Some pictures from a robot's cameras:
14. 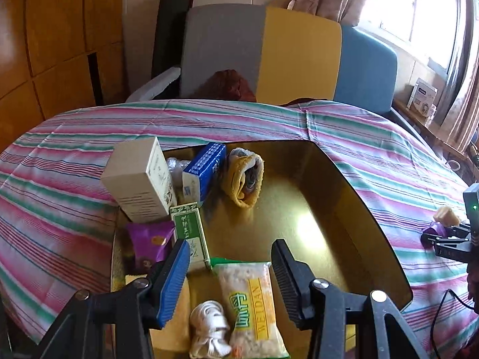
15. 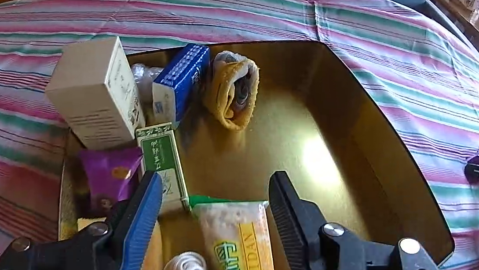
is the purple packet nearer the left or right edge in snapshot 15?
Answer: left
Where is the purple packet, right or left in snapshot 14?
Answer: left
